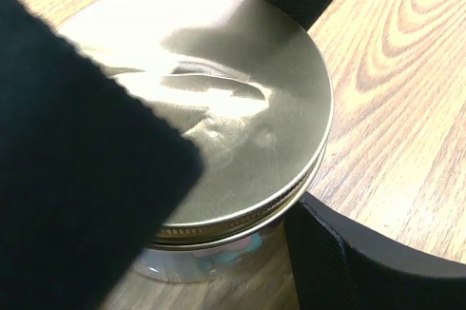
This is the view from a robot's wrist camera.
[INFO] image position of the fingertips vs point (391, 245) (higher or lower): higher
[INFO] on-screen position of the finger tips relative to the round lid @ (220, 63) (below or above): below
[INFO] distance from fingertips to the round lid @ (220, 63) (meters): 0.064
